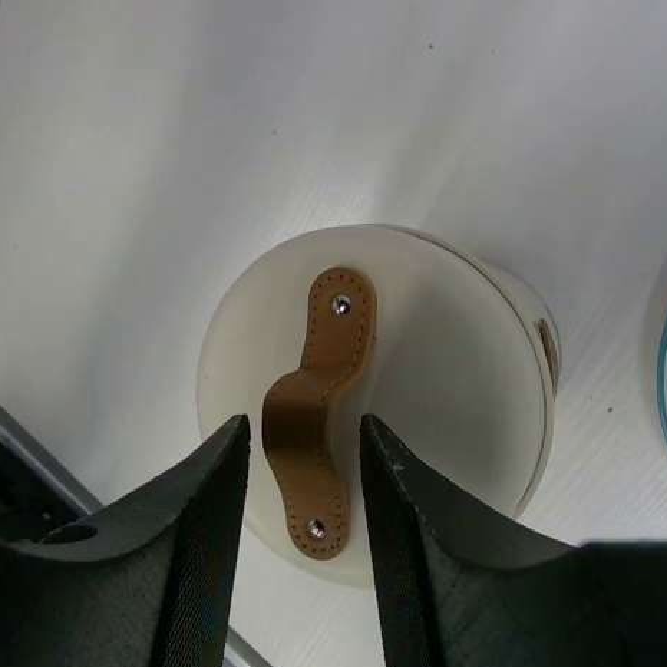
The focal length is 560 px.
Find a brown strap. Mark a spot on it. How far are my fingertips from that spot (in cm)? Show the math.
Where the fingertips would meet: pixel (302, 425), depth ≈ 14.9 cm
Brown strap: pixel (299, 405), depth ≈ 13.9 cm
Ahead = object depth − fingertip depth = 13.9 − 14.9 = -1.0 cm
Right of the fingertips ≈ -0.1 cm
Down from the fingertips ≈ -0.6 cm
Distance = √(ahead² + right² + down²) = √((-1.0)² + (-0.1)² + (-0.6)²) = 1.2 cm
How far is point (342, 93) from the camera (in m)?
0.315
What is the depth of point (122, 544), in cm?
6.8
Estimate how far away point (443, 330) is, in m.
0.148
